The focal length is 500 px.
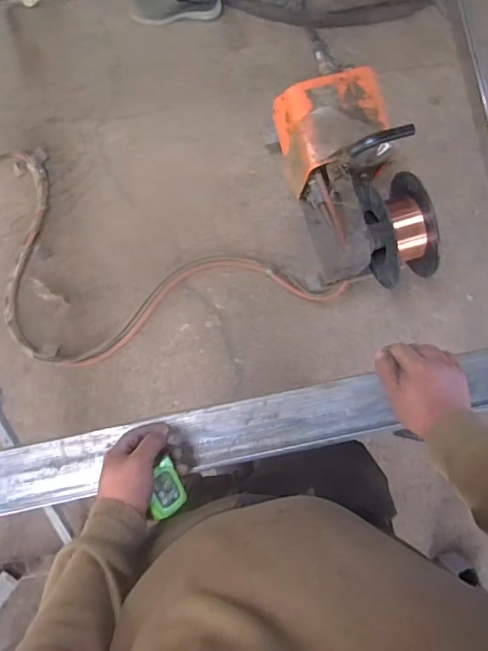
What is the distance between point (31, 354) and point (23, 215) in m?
0.418

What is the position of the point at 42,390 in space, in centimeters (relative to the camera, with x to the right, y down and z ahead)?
(-57.0, 18.5, 141.6)

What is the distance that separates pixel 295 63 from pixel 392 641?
1543 mm

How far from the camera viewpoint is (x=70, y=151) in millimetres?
1523

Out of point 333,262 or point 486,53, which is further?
point 486,53

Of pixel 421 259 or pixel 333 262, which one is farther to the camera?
pixel 333 262

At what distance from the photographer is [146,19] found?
152.9 centimetres

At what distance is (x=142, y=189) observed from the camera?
4.597 ft

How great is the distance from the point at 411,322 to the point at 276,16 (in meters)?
1.024

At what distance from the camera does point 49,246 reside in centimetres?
147.3

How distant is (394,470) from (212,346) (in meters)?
0.642

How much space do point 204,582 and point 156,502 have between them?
0.747 feet

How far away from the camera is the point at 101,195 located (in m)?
1.515

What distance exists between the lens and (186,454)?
67.3 cm

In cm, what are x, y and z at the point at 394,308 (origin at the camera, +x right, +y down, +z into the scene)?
(43.9, -4.9, 146.2)

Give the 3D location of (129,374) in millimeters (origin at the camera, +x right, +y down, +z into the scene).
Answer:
(-323, 138, 1413)

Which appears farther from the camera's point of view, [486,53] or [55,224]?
[486,53]

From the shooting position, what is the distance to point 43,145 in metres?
1.508

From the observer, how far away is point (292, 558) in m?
0.349

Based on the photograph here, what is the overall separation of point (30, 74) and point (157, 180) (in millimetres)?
559

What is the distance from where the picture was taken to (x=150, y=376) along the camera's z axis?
1.405 metres

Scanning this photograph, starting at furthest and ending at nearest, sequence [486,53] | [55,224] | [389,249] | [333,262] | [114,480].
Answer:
[486,53] → [55,224] → [333,262] → [389,249] → [114,480]

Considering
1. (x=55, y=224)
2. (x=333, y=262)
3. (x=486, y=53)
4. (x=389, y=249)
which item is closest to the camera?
(x=389, y=249)
